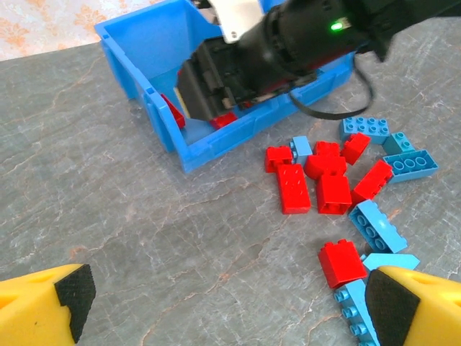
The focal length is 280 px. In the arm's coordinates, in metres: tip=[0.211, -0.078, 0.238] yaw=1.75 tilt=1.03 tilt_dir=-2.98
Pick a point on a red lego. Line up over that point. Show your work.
Red lego: at (343, 263)
Spot straight below the gripper: (229, 332)
Error right in the picture: about 0.121 m
Error up in the picture: about 0.060 m
Picture right, in the arm's axes = (cos(yaw), sin(yaw)) = (cos(1.75), sin(1.75)) = (-0.178, 0.984)
Picture up, in the arm's axes = (-sin(yaw), cos(yaw)) = (-0.984, -0.178)
Move = error right * picture right + error up * picture up = 0.121 * (-0.178, 0.984) + 0.060 * (-0.984, -0.178) = (-0.081, 0.108) m
New position = tip + move = (0.211, -0.078) + (-0.081, 0.108) = (0.130, 0.030) m
Length of the move = sqrt((-0.081)^2 + 0.108^2) = 0.135 m
Lined up before moving (within 0.02 m)? 0.135 >= 0.02, so no
